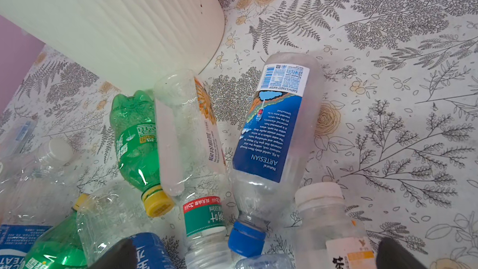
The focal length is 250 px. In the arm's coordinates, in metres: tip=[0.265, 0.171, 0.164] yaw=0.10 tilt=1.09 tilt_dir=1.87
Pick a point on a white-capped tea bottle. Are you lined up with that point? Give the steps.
White-capped tea bottle: at (339, 261)
Going straight down, the gripper lands at: (307, 268)
Error right in the image ≈ 0.022 m
Error up in the image ≈ 0.003 m
Image right, in the arm's axes = (cos(yaw), sin(yaw)) = (cos(0.10), sin(0.10)) = (0.995, 0.100)
Image up, in the arm's axes = (-sin(yaw), cos(yaw)) = (-0.100, 0.995)
Move = error right * image right + error up * image up = 0.022 * (0.995, 0.100) + 0.003 * (-0.100, 0.995) = (0.022, 0.005) m
New position = tip + move = (0.265, 0.171) + (0.022, 0.005) = (0.287, 0.176) m
Length of the move = sqrt(0.022^2 + 0.005^2) = 0.023 m
Lined up (within 0.02 m)? 0.023 >= 0.02, so no
